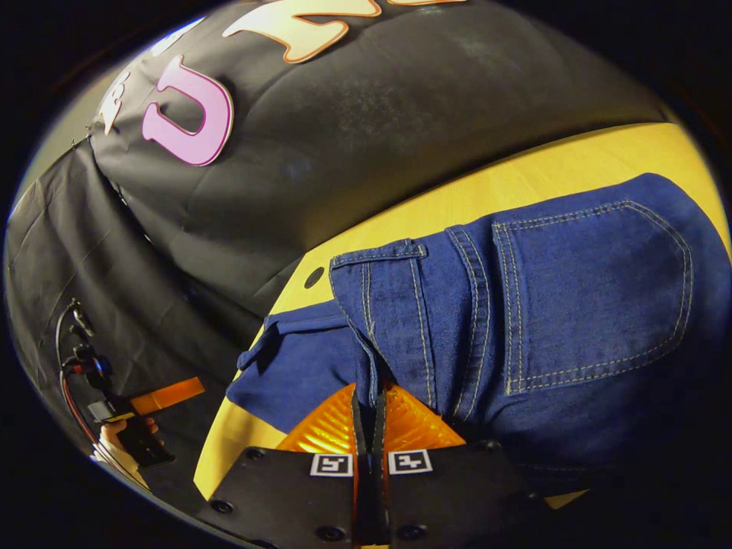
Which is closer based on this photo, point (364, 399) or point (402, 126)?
point (364, 399)

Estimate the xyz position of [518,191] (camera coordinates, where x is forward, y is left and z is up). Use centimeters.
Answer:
(21.2, -16.2, 10.2)

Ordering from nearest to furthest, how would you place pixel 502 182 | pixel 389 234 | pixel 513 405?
pixel 513 405 < pixel 502 182 < pixel 389 234

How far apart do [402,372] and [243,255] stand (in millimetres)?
605

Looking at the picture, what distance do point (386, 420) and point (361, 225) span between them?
384 millimetres

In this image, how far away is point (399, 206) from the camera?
0.382 metres

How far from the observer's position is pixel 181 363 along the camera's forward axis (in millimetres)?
557

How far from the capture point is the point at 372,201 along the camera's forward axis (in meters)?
0.395

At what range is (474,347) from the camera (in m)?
0.114

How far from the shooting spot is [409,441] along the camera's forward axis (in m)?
0.073

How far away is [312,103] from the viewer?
0.266 meters

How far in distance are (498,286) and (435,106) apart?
0.906 ft

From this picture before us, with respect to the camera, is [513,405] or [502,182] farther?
[502,182]

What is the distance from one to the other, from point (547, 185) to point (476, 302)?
186 millimetres

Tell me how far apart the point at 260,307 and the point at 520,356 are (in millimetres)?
820

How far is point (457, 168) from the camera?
30.3 centimetres

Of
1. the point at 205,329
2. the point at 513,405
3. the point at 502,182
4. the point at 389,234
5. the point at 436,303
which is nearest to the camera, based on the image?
the point at 513,405

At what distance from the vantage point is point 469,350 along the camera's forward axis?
0.114m

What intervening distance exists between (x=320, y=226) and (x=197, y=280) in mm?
606

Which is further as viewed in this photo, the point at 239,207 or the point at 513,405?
the point at 239,207

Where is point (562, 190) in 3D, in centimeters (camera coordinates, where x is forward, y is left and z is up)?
(16.7, -19.1, 9.5)

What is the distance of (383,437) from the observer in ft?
0.253

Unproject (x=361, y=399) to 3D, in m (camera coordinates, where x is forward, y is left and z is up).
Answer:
(0.109, 0.003, -0.071)
